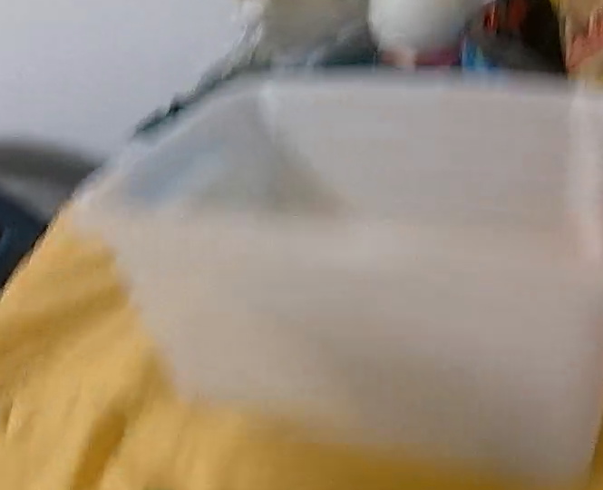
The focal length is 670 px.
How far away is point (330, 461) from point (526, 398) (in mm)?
110

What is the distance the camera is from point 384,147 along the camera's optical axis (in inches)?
16.30

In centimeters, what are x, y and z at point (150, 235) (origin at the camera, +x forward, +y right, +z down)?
(29.3, -6.6, -0.5)

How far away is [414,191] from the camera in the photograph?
418mm

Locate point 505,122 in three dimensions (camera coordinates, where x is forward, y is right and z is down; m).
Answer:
(0.369, 0.113, -0.072)

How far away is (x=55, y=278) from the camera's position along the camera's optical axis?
1.656 feet

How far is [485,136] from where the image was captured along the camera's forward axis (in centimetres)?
37.8

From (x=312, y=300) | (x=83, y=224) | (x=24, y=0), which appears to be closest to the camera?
(x=312, y=300)

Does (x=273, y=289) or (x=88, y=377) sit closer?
(x=273, y=289)

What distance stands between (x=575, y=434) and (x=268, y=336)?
145 millimetres

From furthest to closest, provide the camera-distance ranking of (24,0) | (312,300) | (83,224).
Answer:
(24,0)
(83,224)
(312,300)

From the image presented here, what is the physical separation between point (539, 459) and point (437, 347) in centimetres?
7.6

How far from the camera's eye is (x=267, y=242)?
0.858 ft

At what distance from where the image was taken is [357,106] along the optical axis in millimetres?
408

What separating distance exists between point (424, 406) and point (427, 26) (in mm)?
420

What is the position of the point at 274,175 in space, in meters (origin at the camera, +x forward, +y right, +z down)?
(0.452, -0.018, -0.047)

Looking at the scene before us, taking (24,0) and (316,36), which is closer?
(316,36)

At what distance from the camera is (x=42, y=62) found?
95.1 cm

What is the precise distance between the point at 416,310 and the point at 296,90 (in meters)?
0.211

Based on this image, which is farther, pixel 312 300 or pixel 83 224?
pixel 83 224

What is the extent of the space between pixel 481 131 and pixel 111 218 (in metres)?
0.209

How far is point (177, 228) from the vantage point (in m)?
0.283

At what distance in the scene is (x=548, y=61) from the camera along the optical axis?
0.540 metres
